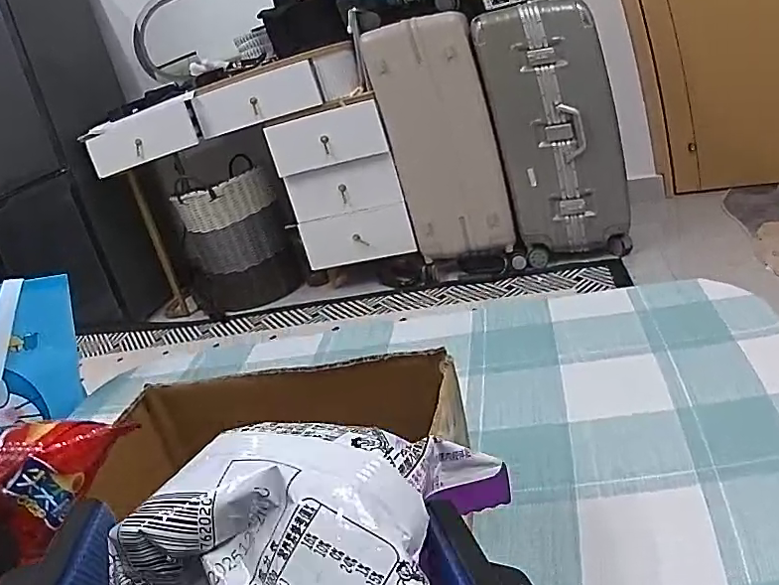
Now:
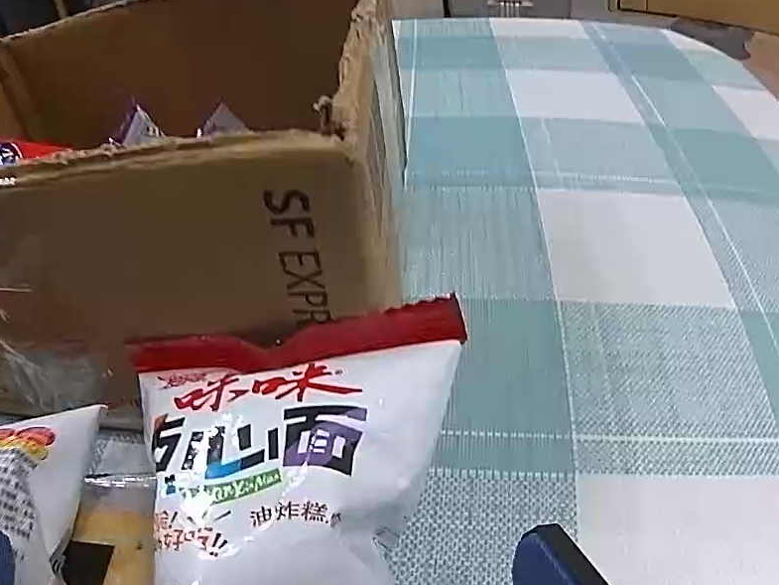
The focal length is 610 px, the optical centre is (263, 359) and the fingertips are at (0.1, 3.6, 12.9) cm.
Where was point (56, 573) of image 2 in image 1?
out of view
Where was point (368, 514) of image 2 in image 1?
out of view
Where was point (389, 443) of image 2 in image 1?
out of view
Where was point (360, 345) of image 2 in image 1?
out of view
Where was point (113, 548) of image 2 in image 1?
out of view
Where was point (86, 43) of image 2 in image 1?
[223, 395]
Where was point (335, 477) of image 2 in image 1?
out of view
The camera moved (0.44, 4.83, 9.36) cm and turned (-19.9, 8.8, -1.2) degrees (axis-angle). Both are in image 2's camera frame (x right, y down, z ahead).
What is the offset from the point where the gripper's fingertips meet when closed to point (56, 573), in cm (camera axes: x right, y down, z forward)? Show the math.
Same point in image 1: out of view, so can't triangulate
Estimated depth ≈ 14.6 cm
Right of the camera ≈ -5.4 cm
Down from the camera ≈ 5.6 cm
From the fingertips = (right, down, depth) − fingertips = (-5.4, 5.6, 14.6) − (0.1, 3.6, 12.9) = (-5.5, 2.0, 1.7) cm
Would the fingertips close on that exact spot? no
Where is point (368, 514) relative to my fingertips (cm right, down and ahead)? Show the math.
Same point in image 1: out of view, so can't triangulate
Estimated depth ≈ 11.4 cm
Right of the camera = (x − centre x) × depth ÷ focal length = (368 − 263) × 11.4 ÷ 610 = 2.0 cm
Down from the camera = (y − centre y) × depth ÷ focal length = (514 − 359) × 11.4 ÷ 610 = 2.9 cm
From the fingertips = (right, down, depth) − fingertips = (2.0, 2.9, 11.4) − (0.1, 3.6, 12.9) = (1.9, -0.7, -1.5) cm
Would the fingertips close on that exact spot? maybe
